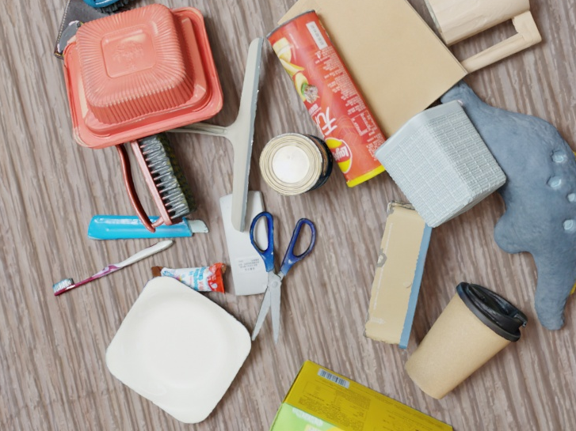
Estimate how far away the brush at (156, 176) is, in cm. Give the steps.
Opposite edges: (138, 139), (174, 224)
Actual size across the line of sight ≈ 11.6 cm
Size in the image = √((174 − 138)² + (224 − 139)²) = 92 px
Focal length ≈ 730 px
Distance from the camera = focal length × actual size / size in the image = 730 × 11.6 / 92 = 92.0 cm
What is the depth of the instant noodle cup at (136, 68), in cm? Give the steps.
Opposite edges: (67, 97), (214, 59)
Actual size across the line of sight ≈ 18.3 cm
Size in the image = √((214 − 67)² + (97 − 59)²) = 152 px
Distance from the camera = focal length × actual size / size in the image = 730 × 18.3 / 152 = 87.9 cm
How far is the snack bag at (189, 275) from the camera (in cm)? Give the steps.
Opposite edges: (152, 277), (223, 277)
Actual size across the line of sight ≈ 9.3 cm
Size in the image = 223 − 152 = 71 px
Distance from the camera = focal length × actual size / size in the image = 730 × 9.3 / 71 = 95.6 cm
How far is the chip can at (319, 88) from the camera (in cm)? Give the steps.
Opposite edges: (289, 19), (376, 176)
Actual size across the line of sight ≈ 22.1 cm
Size in the image = √((376 − 289)² + (176 − 19)²) = 179 px
Distance from the camera = focal length × actual size / size in the image = 730 × 22.1 / 179 = 90.1 cm
